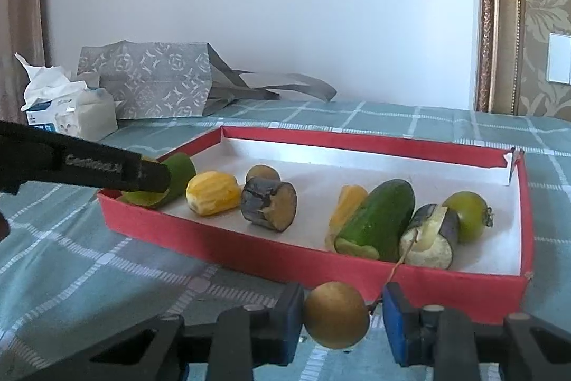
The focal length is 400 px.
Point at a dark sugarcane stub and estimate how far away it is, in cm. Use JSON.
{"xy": [268, 201], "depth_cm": 26.8}
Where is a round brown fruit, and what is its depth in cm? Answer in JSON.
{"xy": [335, 313], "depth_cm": 12.6}
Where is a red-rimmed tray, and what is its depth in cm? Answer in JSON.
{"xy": [487, 278], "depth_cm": 18.3}
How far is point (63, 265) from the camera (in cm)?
24.1
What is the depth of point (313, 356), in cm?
18.4
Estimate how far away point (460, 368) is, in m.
0.067
